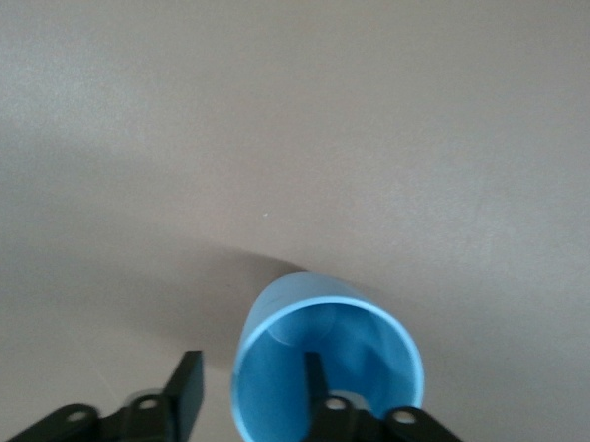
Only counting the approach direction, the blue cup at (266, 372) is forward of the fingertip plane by 0.036 m.
